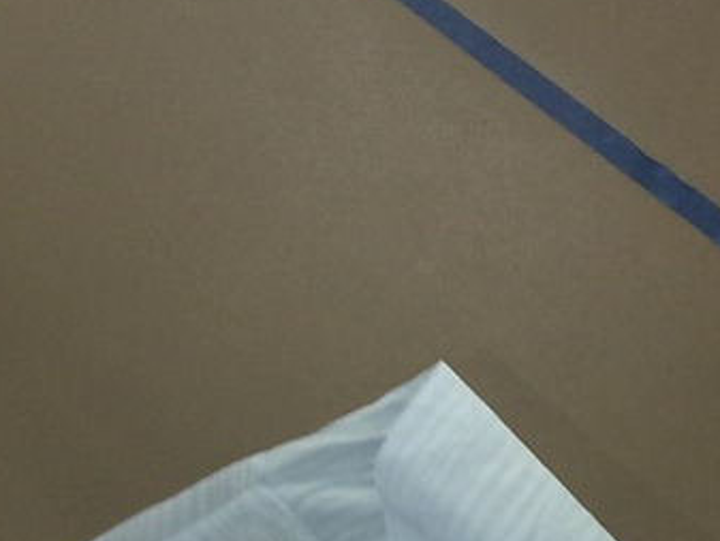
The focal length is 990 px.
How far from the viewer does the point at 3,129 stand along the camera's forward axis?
0.412 m

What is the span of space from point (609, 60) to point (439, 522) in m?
0.167

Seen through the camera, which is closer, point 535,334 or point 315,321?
point 535,334

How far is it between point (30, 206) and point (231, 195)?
8.2 cm

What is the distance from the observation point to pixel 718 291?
0.294m

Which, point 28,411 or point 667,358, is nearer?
point 667,358

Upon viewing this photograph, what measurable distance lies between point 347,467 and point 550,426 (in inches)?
2.56

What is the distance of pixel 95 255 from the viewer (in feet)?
1.235

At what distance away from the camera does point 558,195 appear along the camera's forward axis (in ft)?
1.060

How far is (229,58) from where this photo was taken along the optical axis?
1.272 ft

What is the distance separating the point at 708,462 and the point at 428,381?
87 millimetres

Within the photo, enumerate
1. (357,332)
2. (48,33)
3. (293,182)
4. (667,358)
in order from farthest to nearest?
(48,33)
(293,182)
(357,332)
(667,358)

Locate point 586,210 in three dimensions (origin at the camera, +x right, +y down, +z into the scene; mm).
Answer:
(73, -20, 318)

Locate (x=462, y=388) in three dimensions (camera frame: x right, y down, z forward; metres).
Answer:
(0.031, 0.036, 0.298)

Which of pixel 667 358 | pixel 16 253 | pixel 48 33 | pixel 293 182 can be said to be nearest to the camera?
pixel 667 358

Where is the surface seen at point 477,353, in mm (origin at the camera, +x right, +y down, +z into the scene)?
(37, 26, 313)

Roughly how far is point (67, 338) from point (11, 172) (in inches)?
3.01

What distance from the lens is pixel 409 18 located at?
1.206ft

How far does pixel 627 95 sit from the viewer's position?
328mm

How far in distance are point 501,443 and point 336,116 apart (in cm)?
14.0

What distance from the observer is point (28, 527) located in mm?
346

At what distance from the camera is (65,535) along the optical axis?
0.340 m

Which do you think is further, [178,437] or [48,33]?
[48,33]
